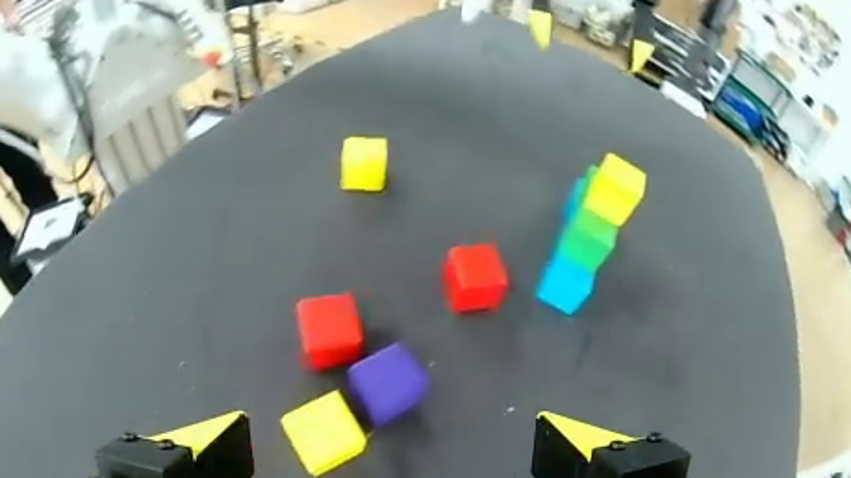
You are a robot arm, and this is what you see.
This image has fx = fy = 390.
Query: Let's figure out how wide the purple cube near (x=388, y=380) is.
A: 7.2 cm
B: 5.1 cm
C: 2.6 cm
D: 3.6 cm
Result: D
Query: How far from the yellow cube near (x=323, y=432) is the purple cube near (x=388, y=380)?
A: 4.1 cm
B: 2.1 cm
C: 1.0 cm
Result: A
